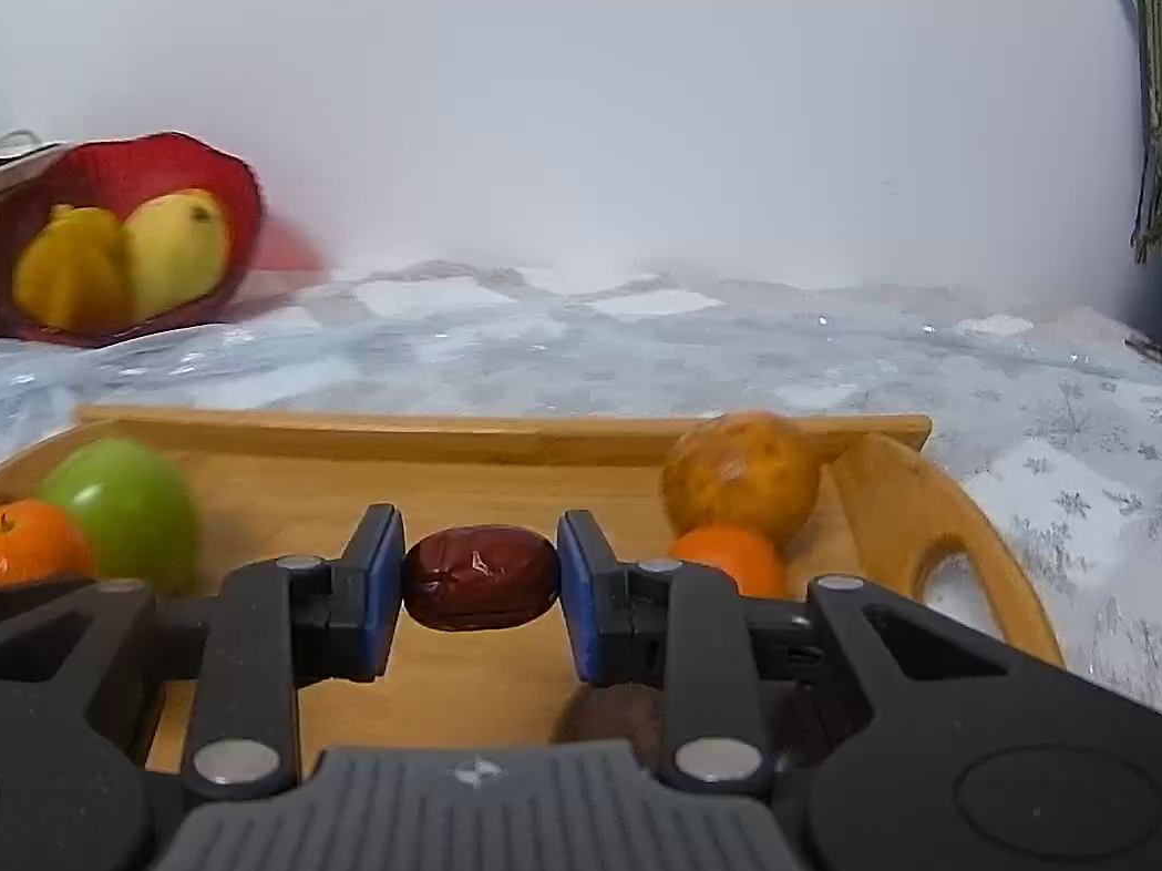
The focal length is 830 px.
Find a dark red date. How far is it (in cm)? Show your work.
Position in the image: (493, 576)
Endpoints: (480, 526), (480, 628)
Apparent size = 628 - 526 = 102 px
Physical size ≈ 1.6 cm
Depth = focal length * physical size / apparent size = 830 * 1.6 / 102 = 13.0 cm
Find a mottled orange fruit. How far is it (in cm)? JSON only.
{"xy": [746, 471], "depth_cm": 23.8}
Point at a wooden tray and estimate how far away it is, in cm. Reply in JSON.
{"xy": [278, 481], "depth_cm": 32.6}
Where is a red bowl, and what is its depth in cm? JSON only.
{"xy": [117, 176], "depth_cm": 61.5}
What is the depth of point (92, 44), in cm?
65.8
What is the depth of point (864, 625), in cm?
7.9
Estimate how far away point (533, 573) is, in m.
0.124
